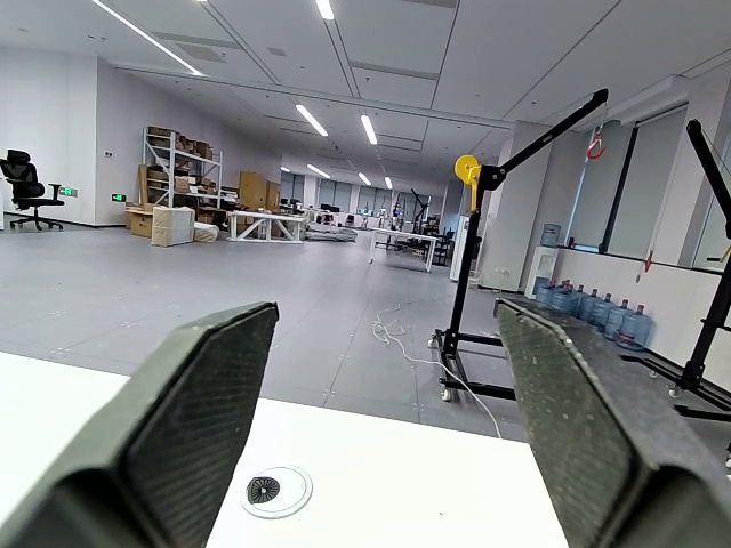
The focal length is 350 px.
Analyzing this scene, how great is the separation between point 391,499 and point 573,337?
297mm

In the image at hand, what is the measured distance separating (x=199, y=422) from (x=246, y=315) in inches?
1.05

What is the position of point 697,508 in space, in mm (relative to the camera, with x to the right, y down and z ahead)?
(43, 30, 46)

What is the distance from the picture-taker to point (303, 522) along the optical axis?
273 mm

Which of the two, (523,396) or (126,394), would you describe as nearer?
(126,394)

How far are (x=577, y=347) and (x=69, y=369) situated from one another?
558 mm

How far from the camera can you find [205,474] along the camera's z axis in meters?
0.066

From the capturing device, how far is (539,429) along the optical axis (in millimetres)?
76

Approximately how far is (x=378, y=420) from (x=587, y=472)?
381 mm

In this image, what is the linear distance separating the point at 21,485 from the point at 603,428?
39.4cm

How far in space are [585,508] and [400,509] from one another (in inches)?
11.06

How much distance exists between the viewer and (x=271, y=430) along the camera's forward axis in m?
0.370

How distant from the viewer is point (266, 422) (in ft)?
1.253

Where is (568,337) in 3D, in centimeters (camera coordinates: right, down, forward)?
(3.7, 0.9, 6.9)

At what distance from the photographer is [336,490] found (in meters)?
0.308

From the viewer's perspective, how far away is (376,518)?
285 millimetres

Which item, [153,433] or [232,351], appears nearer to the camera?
[153,433]

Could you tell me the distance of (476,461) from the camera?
0.373 meters

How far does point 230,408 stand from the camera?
0.074 meters

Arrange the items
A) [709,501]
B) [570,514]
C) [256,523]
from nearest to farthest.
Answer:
[709,501] → [570,514] → [256,523]

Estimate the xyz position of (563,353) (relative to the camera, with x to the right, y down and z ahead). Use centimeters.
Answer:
(3.6, 1.2, 6.8)

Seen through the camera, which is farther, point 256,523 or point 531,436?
point 256,523

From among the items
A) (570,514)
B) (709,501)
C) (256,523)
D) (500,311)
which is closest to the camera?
(709,501)
